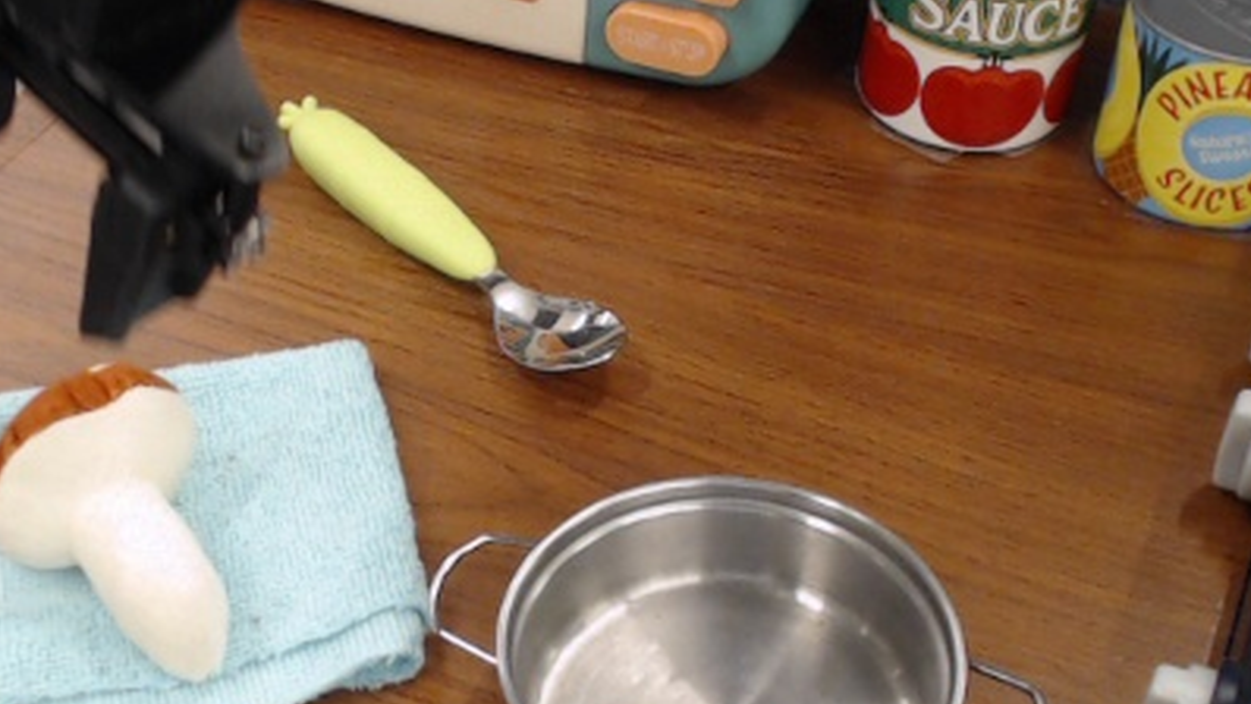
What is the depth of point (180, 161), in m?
0.344
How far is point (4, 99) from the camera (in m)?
0.400
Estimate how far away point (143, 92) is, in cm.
33.6
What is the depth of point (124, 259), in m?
0.356
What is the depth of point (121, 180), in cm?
34.7
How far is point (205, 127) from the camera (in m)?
0.336
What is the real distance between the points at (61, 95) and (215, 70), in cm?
3.5
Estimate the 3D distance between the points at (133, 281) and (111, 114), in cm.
3.1
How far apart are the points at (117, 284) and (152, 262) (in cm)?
1.3
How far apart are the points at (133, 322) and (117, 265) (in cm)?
1.7
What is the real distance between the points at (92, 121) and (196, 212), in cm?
2.8
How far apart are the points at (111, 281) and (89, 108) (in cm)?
3.2
